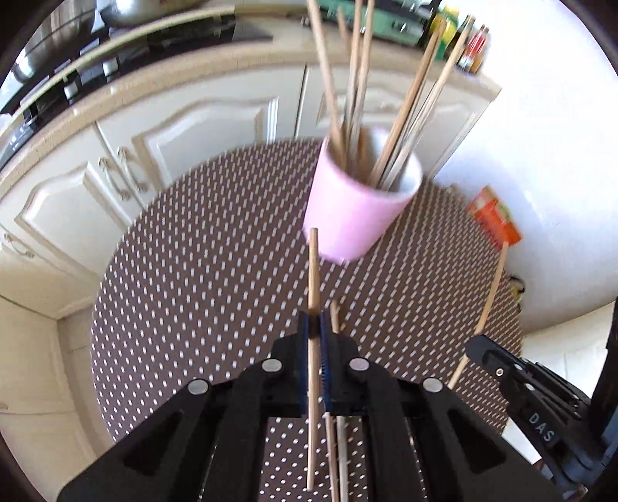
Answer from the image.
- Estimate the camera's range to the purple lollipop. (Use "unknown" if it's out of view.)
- unknown
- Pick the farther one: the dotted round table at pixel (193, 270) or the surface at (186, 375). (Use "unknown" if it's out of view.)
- the dotted round table at pixel (193, 270)
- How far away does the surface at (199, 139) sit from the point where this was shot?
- 15.1 inches
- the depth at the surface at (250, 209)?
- 9.8 inches
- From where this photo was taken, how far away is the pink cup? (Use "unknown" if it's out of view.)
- 6.8 inches
